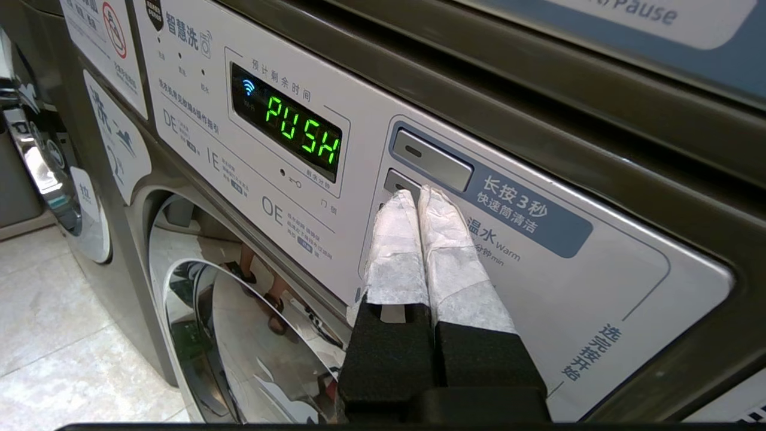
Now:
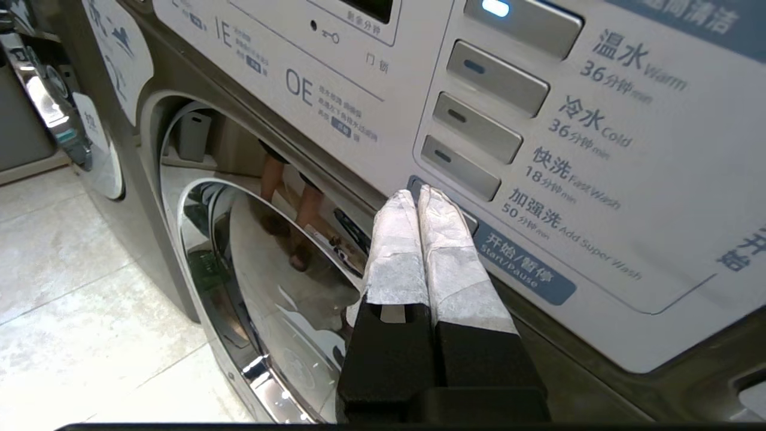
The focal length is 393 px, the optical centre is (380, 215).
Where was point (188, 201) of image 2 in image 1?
[175, 277]
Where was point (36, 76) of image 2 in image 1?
[34, 147]
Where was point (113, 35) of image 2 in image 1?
[117, 134]
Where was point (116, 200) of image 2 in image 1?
[101, 264]
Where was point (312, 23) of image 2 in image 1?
[281, 170]
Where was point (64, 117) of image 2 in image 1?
[58, 184]
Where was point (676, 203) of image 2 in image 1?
[531, 330]
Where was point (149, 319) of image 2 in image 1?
[125, 384]
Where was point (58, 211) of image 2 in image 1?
[40, 271]
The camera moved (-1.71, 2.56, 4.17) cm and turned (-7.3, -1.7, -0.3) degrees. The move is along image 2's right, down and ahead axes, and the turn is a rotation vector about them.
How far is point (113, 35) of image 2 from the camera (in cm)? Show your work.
In image 1: (117, 134)
Lens distortion: small
Corrected for the turn = (117, 134) rotated by (7.3, 1.7, 0.3) degrees = (125, 81)
Disparity in y = 81 - 35 = 46 px
Pixels from centre = 81 - 215 = -134 px
Depth = (focal length * move down - pixels from centre * move ahead) / disparity = (393 * 2.56 - (-134) * 4.17) / 46 = (1006.08 - (-558.78)) / 46 = 1564.86 / 46 = 34.0 cm
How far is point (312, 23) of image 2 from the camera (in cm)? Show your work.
In image 1: (281, 170)
Lens distortion: small
Corrected for the turn = (281, 170) rotated by (7.3, 1.7, 0.3) degrees = (292, 118)
Disparity in y = 118 - 23 = 95 px
Pixels from centre = 118 - 215 = -97 px
Depth = (focal length * move down - pixels from centre * move ahead) / disparity = (393 * 2.56 - (-97) * 4.17) / 95 = (1006.08 - (-404.49)) / 95 = 1410.57 / 95 = 14.8 cm
